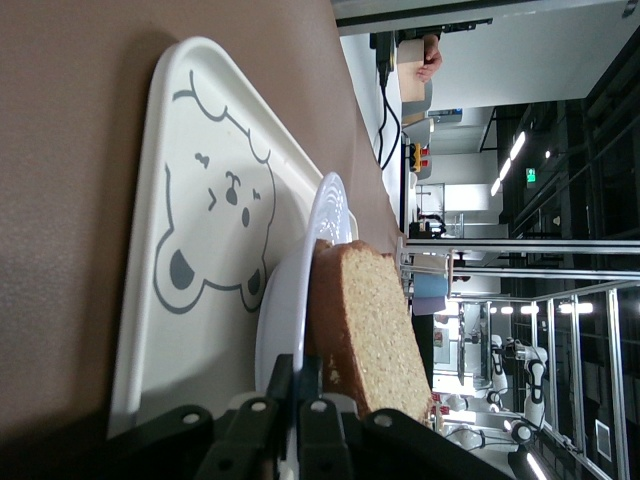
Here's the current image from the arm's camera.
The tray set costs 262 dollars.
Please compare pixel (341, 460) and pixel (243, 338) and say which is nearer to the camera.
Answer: Pixel (341, 460).
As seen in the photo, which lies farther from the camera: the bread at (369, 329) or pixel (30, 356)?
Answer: The bread at (369, 329).
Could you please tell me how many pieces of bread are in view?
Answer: One piece
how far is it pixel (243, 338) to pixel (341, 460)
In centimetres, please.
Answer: 13.4 centimetres.
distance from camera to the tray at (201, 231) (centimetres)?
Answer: 17.5 centimetres.
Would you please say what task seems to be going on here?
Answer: Handling a dish of bread near a tray
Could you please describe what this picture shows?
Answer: A black gripper is at a white dish holding a piece of bread, beside a cream tray with a bear drawing on a brown surface, with robot arms and metal frames in the background.
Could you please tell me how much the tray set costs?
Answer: The tray set costs 262 dollars.
